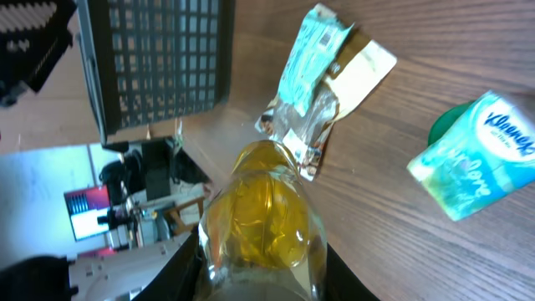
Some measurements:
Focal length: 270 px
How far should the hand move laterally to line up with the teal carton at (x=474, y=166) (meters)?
Right 0.132 meters

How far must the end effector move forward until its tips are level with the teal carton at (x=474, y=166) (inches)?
Roughly 3.1 inches

